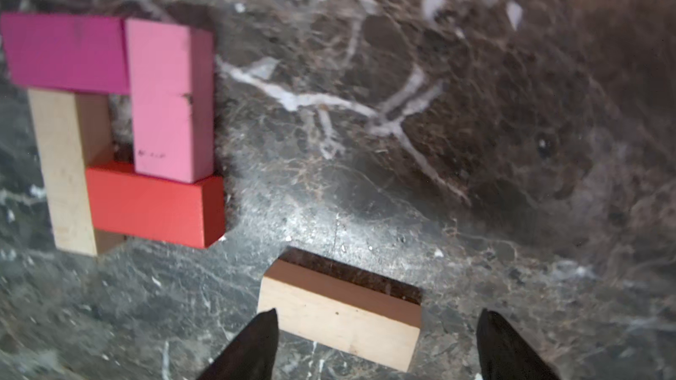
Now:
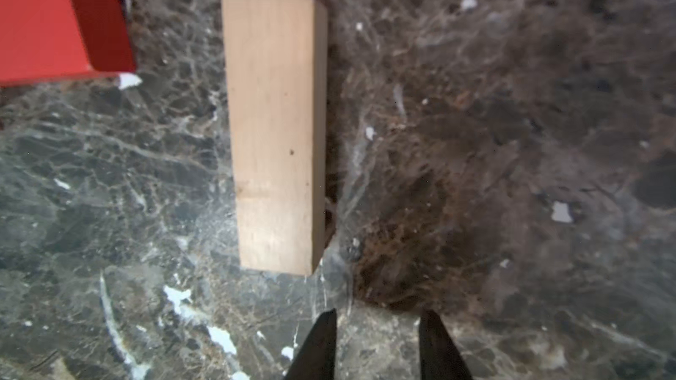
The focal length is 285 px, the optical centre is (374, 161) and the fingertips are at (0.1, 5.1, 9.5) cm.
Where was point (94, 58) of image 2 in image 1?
[206, 240]
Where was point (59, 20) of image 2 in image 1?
[192, 220]
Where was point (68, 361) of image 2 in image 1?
out of view
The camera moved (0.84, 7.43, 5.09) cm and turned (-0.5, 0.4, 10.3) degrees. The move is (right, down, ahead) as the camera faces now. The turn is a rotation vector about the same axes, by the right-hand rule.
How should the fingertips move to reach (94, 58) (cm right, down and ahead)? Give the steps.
Same point in image 1: (206, 240)
Lens distortion: small
With the camera's turn undone = (206, 240) rotated by (0.5, -0.4, -10.3) degrees = (220, 267)
Disparity in y = 267 - 58 = 209 px
Pixels from centre = 267 - 161 = 106 px
Depth = (focal length * move down - pixels from centre * move ahead) / disparity = (285 * 7.43 - 106 * 5.09) / 209 = (2117.55 - 539.54) / 209 = 1578.01 / 209 = 7.6 cm
Right of the camera ≈ -7.5 cm
Down from the camera ≈ -2.6 cm
From the fingertips = (right, down, depth) - fingertips = (-7.5, -2.6, 7.6) - (0.1, 5.1, 9.5) = (-7.6, -7.7, -1.9) cm
Between the fingers? no
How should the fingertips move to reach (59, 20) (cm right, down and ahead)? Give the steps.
Same point in image 1: (192, 220)
Lens distortion: small
With the camera's turn undone = (192, 220) rotated by (0.5, -0.4, -10.3) degrees = (203, 249)
Disparity in y = 249 - 20 = 229 px
Pixels from centre = 249 - 161 = 88 px
Depth = (focal length * move down - pixels from centre * move ahead) / disparity = (285 * 7.43 - 88 * 5.09) / 229 = (2117.55 - 447.92) / 229 = 1669.63 / 229 = 7.3 cm
Right of the camera ≈ -8.1 cm
Down from the camera ≈ -3.4 cm
From the fingertips = (right, down, depth) - fingertips = (-8.1, -3.4, 7.3) - (0.1, 5.1, 9.5) = (-8.2, -8.5, -2.2) cm
Between the fingers? no
